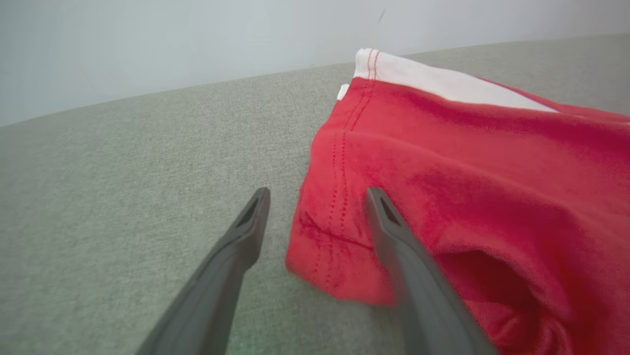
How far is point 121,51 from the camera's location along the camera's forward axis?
0.357m

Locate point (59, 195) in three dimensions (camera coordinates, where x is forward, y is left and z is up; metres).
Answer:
(0.134, 0.153, -0.004)

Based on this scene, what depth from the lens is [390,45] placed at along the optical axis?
42.4 centimetres

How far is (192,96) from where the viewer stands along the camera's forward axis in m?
0.214

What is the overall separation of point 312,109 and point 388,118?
5.8cm

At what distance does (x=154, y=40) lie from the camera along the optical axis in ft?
1.167

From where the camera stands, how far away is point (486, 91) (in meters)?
0.161

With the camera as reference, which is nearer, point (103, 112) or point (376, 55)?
point (376, 55)

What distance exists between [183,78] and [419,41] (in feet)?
1.400

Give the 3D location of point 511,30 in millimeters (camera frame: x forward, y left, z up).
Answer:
(435, -380, 308)

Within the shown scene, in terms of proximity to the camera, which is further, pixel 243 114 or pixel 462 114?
pixel 243 114

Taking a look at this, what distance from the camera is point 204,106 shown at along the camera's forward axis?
0.197m

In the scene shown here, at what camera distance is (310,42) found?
400 mm

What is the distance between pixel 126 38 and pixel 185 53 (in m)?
0.085

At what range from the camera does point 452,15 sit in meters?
0.403

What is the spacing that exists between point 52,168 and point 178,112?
9.4 cm

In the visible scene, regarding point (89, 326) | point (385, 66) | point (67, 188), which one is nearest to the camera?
point (89, 326)
